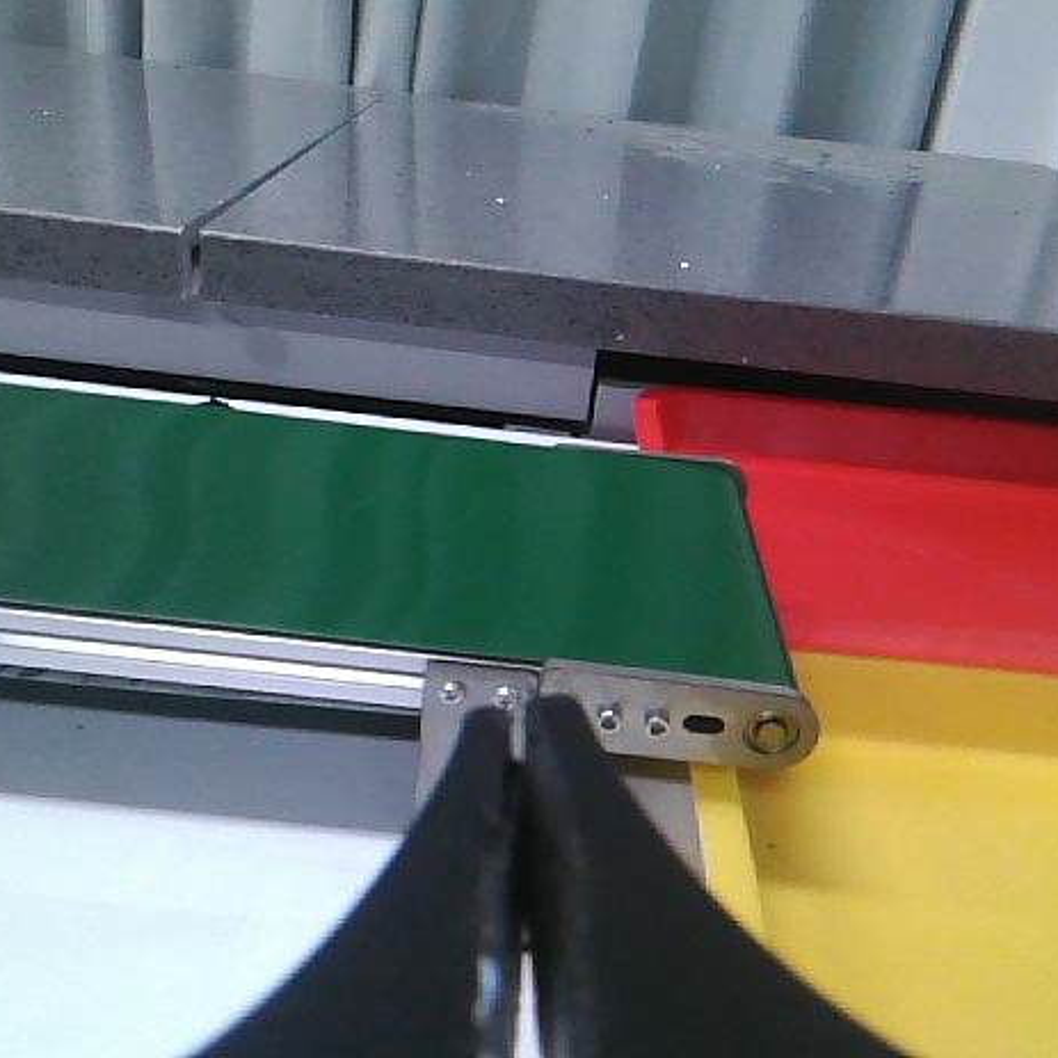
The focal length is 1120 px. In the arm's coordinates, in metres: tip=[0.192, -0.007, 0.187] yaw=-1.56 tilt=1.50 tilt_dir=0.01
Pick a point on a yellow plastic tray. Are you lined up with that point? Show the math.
Yellow plastic tray: at (1002, 864)
Spot straight below the gripper: below the picture
Gap right in the picture: about 0.164 m
Gap up in the picture: about 0.186 m
Picture right, in the arm's axes = (cos(yaw), sin(yaw)) = (cos(-1.56), sin(-1.56)) = (0.011, -1.000)
Picture up, in the arm's axes = (-sin(yaw), cos(yaw)) = (1.000, 0.011)
Move = gap right * picture right + gap up * picture up = 0.164 * (0.011, -1.000) + 0.186 * (1.000, 0.011) = (0.188, -0.162) m
Goal = tip + move = (0.192, -0.007) + (0.188, -0.162) = (0.380, -0.169) m
Distance to move = sqrt(0.188^2 + (-0.162)^2) = 0.248 m
Lined up (within 0.02 m)? 0.248 >= 0.02, so no
